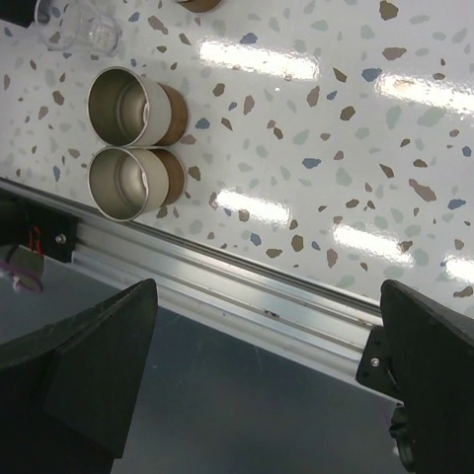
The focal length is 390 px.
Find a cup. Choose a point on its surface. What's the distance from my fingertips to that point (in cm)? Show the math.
Where the fingertips would meet: pixel (267, 289), depth ≈ 14.9 cm
Cup: pixel (132, 182), depth ≈ 45.9 cm
Ahead = object depth - fingertip depth = 45.9 - 14.9 = 31.0 cm
Right of the fingertips ≈ -16.3 cm
Down from the fingertips ≈ -9.0 cm
Straight-line distance = √(ahead² + right² + down²) = √(31.0² + (-16.3)² + (-9.0)²) = 36.2 cm
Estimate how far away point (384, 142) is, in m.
0.383
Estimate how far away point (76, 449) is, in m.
0.088
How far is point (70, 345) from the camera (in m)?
0.086
